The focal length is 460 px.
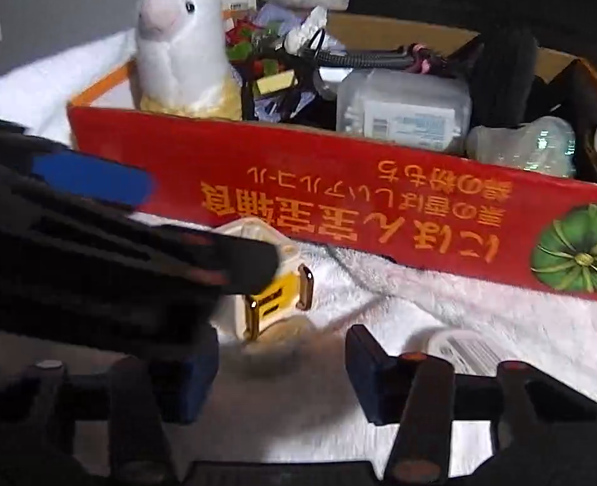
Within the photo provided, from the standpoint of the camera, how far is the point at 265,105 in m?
0.313

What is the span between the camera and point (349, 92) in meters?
0.283

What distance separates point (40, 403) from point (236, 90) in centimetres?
22.0

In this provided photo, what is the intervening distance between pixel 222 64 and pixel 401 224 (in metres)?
0.127

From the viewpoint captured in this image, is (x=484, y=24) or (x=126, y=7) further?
(x=126, y=7)

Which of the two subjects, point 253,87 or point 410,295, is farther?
point 253,87

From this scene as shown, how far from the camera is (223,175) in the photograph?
0.734 feet

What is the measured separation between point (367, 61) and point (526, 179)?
166 millimetres

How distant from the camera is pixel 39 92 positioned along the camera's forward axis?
1.073 feet

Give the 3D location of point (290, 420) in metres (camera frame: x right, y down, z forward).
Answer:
(-0.003, 0.060, 0.149)

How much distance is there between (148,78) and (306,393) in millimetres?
178

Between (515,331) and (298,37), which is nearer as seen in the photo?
(515,331)

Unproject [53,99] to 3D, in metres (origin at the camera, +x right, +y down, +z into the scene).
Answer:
(-0.201, -0.117, 0.331)

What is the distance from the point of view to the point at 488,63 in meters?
0.266

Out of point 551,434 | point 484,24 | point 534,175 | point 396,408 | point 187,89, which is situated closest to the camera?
point 551,434

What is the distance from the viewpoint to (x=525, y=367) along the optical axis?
0.087 meters

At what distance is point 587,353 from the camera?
177 mm

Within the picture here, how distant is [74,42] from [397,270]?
103.8cm

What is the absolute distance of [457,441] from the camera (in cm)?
13.7

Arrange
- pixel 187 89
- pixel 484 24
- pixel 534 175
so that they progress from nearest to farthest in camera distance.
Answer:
pixel 534 175 < pixel 187 89 < pixel 484 24

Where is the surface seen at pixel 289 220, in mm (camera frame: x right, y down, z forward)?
(-4, -11, 231)

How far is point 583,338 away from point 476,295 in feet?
0.191

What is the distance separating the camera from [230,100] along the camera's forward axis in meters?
0.250
